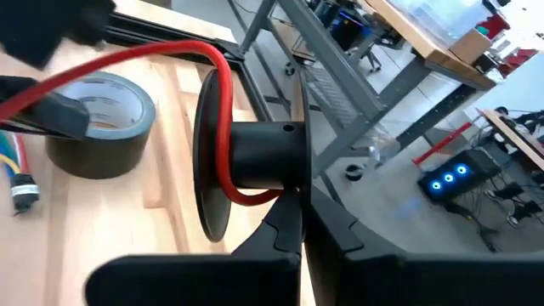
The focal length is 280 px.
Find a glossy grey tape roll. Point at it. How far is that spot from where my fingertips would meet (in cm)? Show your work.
Where the fingertips would meet: pixel (298, 197), depth: about 10.9 cm
Glossy grey tape roll: pixel (97, 157), depth: about 28.9 cm
Ahead = object depth - fingertip depth = 28.9 - 10.9 = 18.0 cm
Right of the fingertips: about -19.5 cm
Down from the fingertips: about -1.1 cm
Total distance = sqrt(ahead^2 + right^2 + down^2) = sqrt(18.0^2 + (-19.5)^2 + (-1.1)^2) = 26.6 cm
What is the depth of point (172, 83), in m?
0.486
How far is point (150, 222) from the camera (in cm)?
31.7
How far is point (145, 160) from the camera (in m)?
0.365
